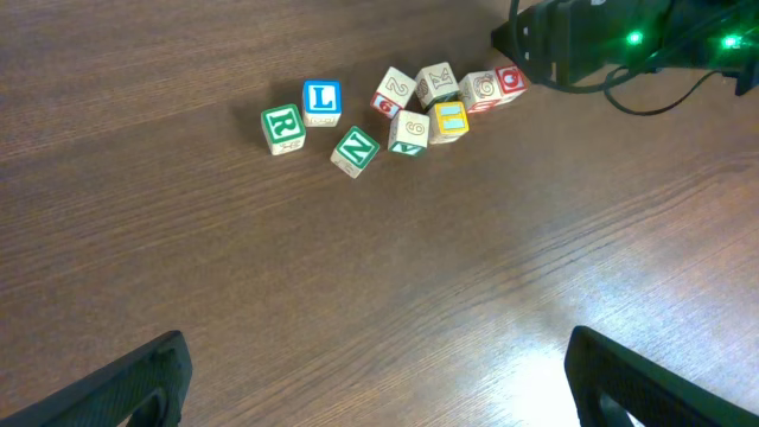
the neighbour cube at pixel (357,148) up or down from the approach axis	down
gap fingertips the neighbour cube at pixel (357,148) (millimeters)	256
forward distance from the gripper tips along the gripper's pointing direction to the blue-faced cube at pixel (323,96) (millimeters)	273
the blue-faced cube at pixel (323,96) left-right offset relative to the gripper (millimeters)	49 to the left
